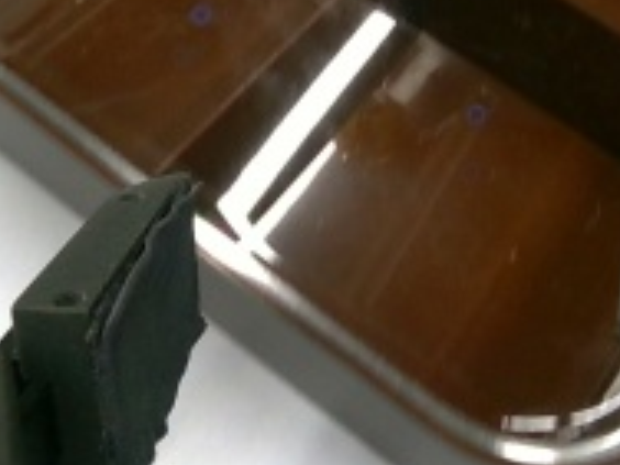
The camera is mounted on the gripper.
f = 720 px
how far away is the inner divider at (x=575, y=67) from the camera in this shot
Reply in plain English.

Its depth is about 21.7 cm.

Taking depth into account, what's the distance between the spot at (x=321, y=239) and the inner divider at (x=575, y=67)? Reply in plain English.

~9.6 cm

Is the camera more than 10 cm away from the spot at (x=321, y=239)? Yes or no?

Yes.

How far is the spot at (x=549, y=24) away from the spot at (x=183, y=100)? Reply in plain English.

They're about 11.8 cm apart.

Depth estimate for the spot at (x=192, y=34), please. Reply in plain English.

Close to 24.5 cm.

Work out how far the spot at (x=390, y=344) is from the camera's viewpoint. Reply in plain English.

20.8 cm.

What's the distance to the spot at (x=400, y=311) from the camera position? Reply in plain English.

21.2 cm or so.

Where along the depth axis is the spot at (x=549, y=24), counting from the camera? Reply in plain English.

21.1 cm or so.

